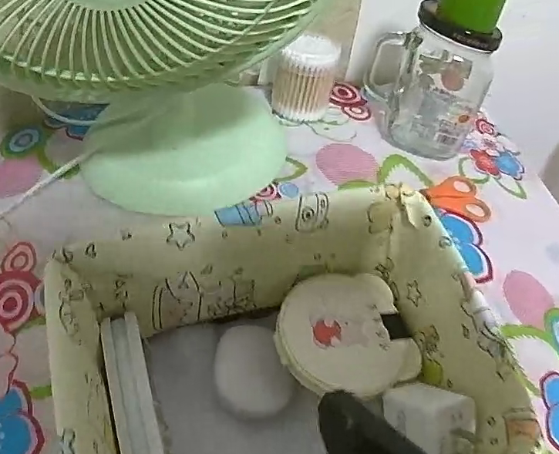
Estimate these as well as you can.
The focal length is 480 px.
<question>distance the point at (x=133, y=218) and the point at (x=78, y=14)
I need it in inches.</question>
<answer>7.5in</answer>
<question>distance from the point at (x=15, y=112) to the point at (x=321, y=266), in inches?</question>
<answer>13.5in</answer>
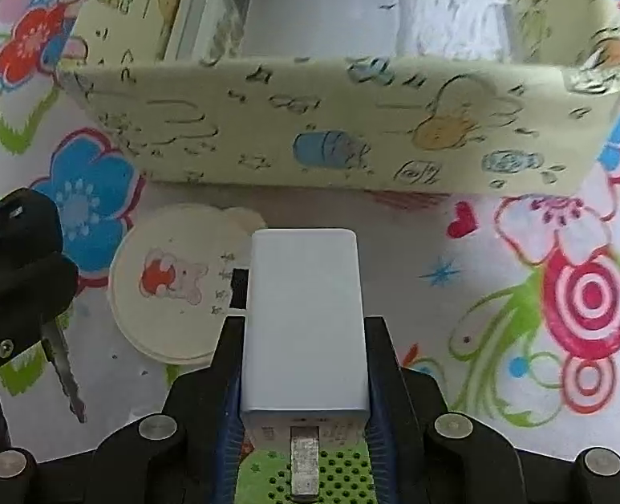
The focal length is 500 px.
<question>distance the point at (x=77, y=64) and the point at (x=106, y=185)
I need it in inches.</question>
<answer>3.9in</answer>
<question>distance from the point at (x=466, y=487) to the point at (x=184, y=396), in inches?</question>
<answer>2.1in</answer>
